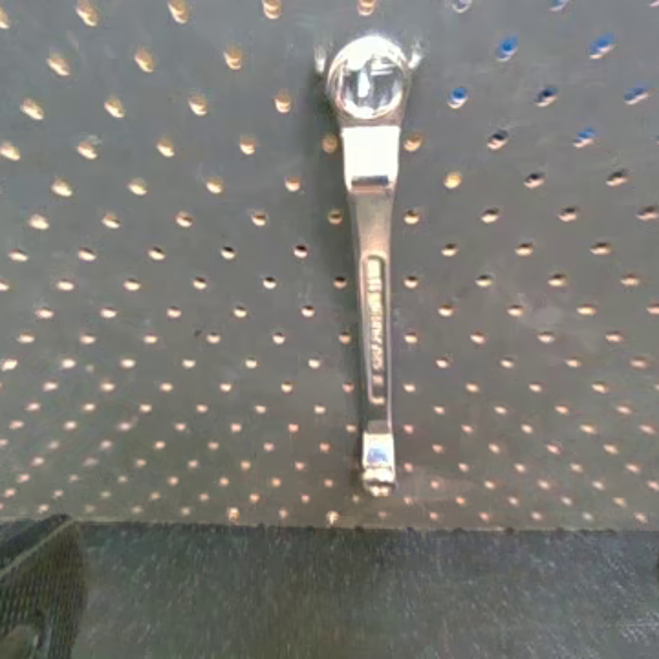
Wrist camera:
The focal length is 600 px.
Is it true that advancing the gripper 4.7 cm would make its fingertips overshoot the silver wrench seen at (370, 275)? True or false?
false

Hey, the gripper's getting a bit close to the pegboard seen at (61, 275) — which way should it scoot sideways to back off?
right

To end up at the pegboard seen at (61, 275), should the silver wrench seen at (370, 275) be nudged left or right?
left

